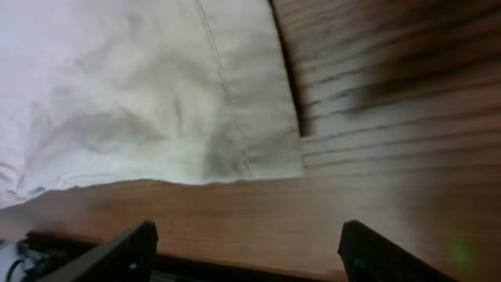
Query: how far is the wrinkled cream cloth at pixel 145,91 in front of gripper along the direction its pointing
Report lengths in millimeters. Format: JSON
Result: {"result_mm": 65}
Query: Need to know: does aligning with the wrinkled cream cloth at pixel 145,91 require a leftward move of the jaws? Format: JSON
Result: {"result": true}
